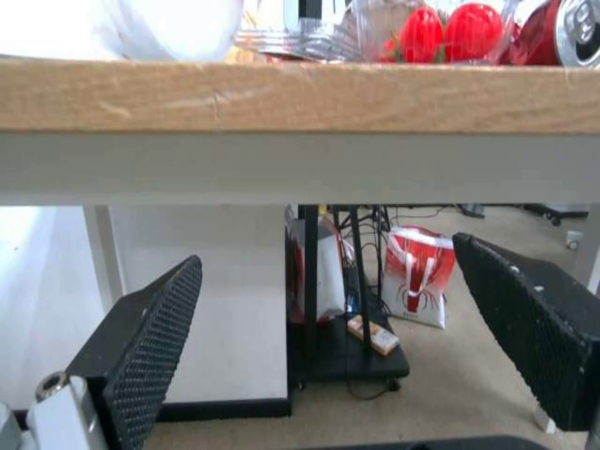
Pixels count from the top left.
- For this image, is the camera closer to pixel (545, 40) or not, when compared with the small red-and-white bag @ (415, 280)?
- yes
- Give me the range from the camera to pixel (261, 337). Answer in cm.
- 88.1 centimeters
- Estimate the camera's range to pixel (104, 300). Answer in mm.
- 728 millimeters
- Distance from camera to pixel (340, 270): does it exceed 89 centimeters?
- yes
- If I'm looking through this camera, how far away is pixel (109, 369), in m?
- 0.065 meters
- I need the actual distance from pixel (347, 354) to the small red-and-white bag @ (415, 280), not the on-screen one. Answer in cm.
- 43.5 centimeters
